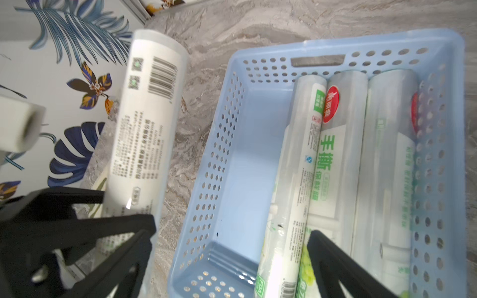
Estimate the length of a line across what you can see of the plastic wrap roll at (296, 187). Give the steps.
Real span ≈ 4.5 cm
Endpoints: (275, 184), (310, 190)
Span in pixels = sqrt((310 - 275)^2 + (190 - 184)^2) = 36 px
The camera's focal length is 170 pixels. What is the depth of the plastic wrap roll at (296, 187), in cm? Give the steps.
Distance = focal length * real span / span in pixels = 170 * 4.5 / 36 = 21.2 cm
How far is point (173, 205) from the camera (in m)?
0.33
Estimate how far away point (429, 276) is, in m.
0.15
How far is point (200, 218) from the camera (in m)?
0.26
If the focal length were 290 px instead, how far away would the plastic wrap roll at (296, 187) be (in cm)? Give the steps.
Distance = focal length * real span / span in pixels = 290 * 4.5 / 36 = 36.2 cm
